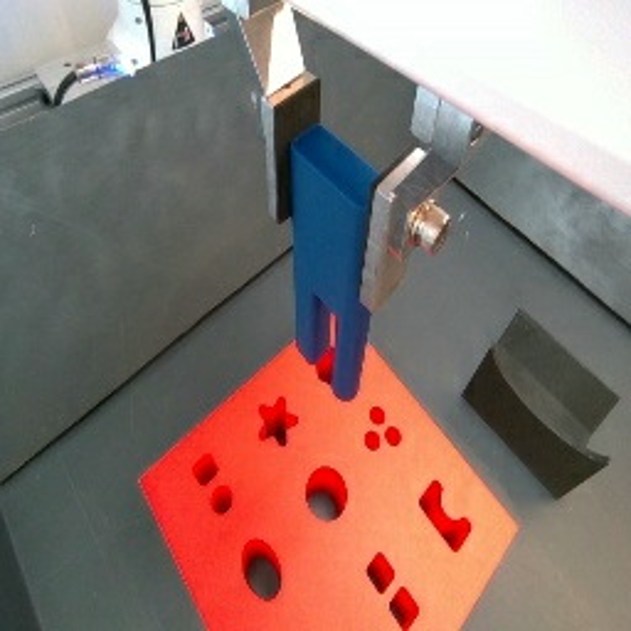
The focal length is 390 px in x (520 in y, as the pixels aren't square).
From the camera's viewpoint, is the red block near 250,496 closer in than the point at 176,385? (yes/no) yes
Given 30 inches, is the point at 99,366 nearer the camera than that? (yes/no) yes
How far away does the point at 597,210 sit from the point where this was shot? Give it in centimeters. approximately 47.2 centimeters
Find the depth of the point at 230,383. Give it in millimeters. approximately 422 millimeters
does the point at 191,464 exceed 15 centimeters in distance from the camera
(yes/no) yes
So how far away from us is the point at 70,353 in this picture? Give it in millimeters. approximately 378 millimeters
